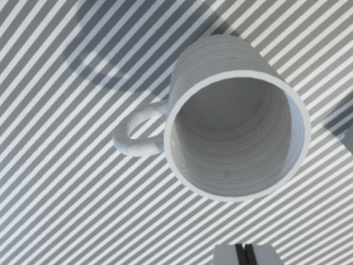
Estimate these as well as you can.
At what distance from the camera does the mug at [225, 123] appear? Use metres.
0.266 m

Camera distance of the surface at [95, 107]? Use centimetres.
26.7 cm

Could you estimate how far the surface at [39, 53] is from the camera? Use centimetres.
25.0 cm

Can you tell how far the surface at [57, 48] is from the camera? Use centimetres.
24.8 cm

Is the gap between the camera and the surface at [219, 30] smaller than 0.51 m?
Yes

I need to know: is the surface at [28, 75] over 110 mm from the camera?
Yes

